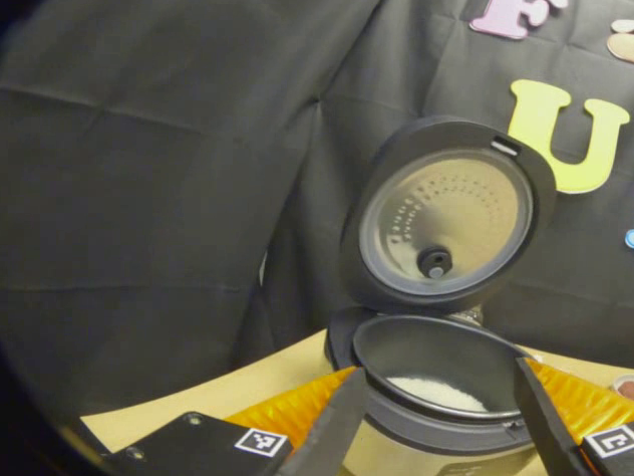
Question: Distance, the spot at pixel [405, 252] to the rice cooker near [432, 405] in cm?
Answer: 21.6

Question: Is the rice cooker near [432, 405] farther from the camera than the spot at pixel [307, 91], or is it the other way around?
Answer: spot at pixel [307, 91]

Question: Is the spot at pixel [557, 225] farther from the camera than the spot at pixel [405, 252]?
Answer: yes

